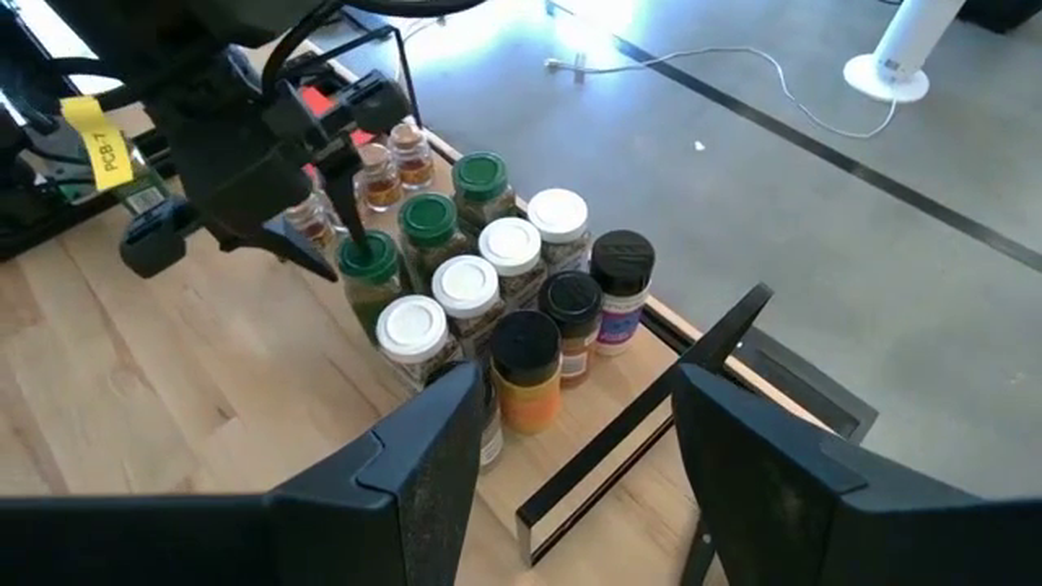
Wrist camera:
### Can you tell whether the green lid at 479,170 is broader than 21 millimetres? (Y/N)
Y

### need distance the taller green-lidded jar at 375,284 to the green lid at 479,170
123 millimetres

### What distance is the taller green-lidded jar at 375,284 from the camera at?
374 millimetres

